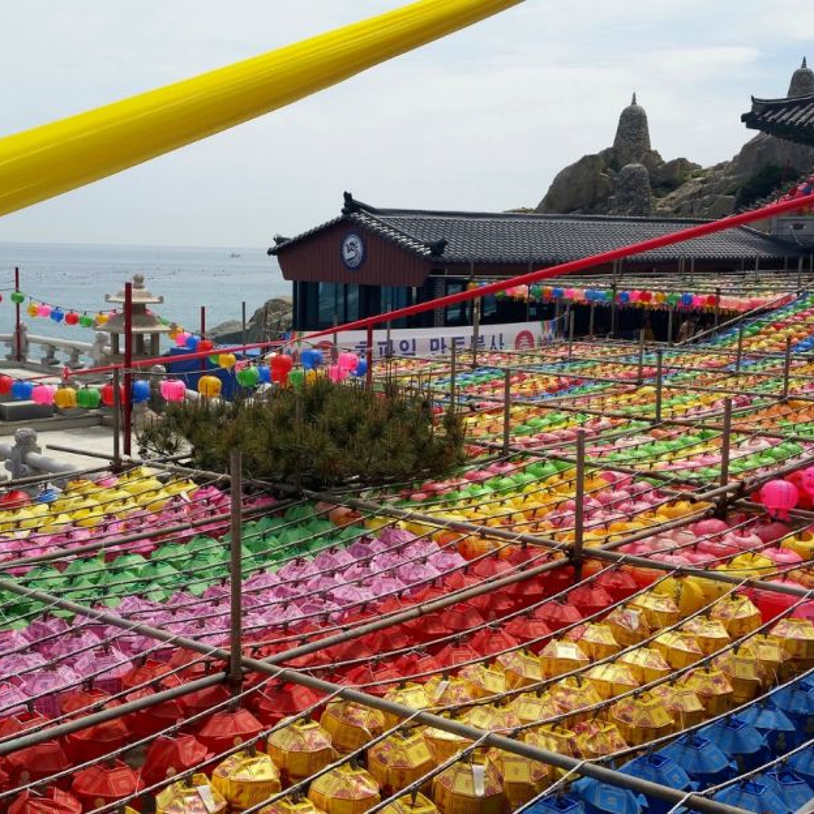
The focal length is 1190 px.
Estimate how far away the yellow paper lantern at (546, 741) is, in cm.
641.8
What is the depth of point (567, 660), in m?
7.508
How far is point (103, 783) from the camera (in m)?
6.012
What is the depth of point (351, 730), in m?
6.500
